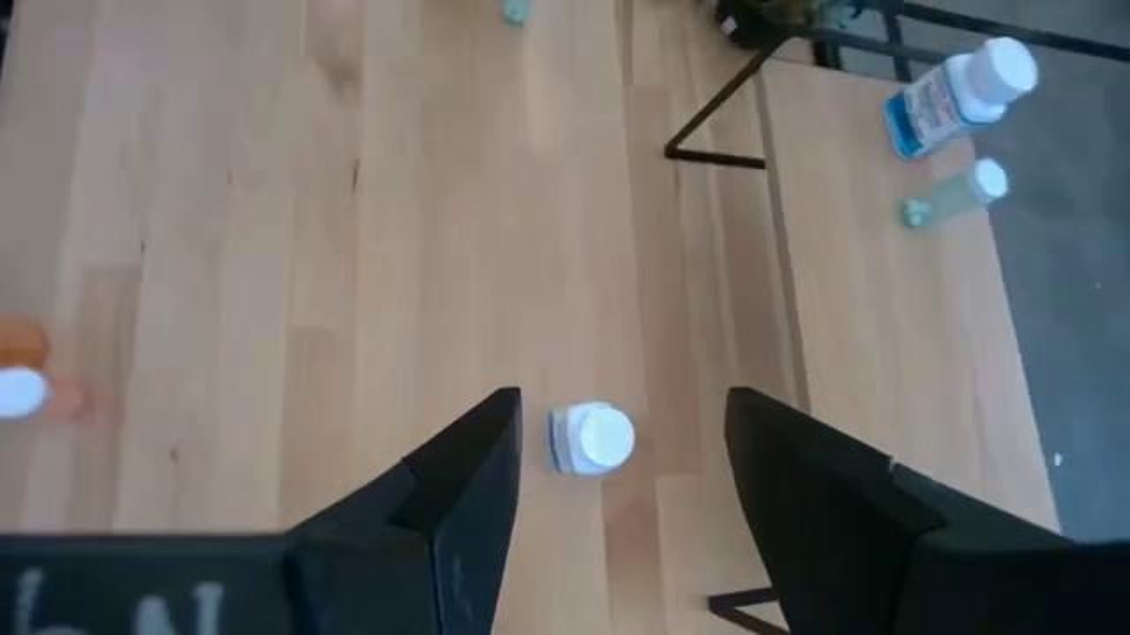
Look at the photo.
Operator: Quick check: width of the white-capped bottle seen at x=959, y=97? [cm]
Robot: Around 5.0 centimeters, I'd say.
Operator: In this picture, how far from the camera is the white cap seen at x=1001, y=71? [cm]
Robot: Somewhere near 35.7 centimeters.
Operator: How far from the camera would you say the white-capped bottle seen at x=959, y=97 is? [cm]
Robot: The depth is 37.9 centimeters.
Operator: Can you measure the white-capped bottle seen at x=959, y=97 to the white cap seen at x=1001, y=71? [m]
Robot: My estimate is 0.026 meters.
